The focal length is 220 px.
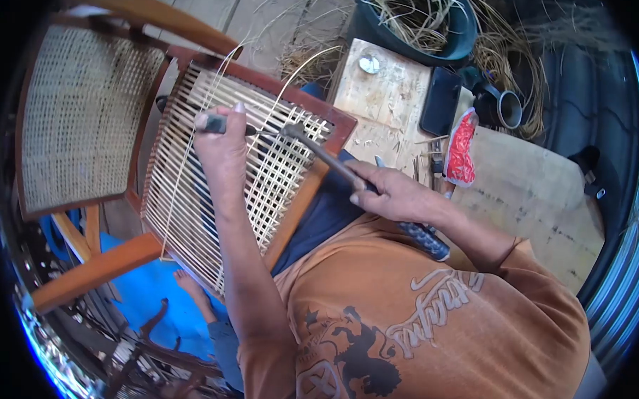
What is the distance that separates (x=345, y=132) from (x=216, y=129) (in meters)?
0.189

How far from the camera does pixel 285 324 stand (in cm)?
28.0

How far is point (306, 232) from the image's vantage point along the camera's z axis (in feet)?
1.268

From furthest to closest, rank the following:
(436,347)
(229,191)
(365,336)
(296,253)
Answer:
1. (296,253)
2. (229,191)
3. (365,336)
4. (436,347)

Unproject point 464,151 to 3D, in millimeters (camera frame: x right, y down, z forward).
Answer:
(322, -106, 399)

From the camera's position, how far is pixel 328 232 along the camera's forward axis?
14.94 inches

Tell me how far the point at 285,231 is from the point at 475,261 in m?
0.322

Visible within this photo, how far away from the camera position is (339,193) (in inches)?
14.25

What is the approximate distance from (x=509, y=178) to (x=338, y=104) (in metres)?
0.392

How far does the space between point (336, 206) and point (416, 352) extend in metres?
0.261

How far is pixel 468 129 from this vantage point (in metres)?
0.390

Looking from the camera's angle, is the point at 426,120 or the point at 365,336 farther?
the point at 426,120

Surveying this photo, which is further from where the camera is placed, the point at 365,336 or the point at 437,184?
the point at 437,184

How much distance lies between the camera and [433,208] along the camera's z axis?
0.763ft

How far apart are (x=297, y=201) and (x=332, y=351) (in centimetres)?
23.5

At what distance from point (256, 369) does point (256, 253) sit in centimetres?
15.9

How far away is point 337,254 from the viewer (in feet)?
1.085

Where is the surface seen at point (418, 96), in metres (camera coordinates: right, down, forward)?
(0.214, -0.224, 0.398)

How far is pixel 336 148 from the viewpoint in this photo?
12.90 inches

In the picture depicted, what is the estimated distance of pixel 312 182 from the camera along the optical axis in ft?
1.139

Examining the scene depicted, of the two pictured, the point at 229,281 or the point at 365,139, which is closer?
the point at 229,281

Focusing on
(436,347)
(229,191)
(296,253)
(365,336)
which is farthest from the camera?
(296,253)

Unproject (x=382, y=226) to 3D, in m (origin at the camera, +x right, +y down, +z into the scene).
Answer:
(0.105, 0.045, 0.350)
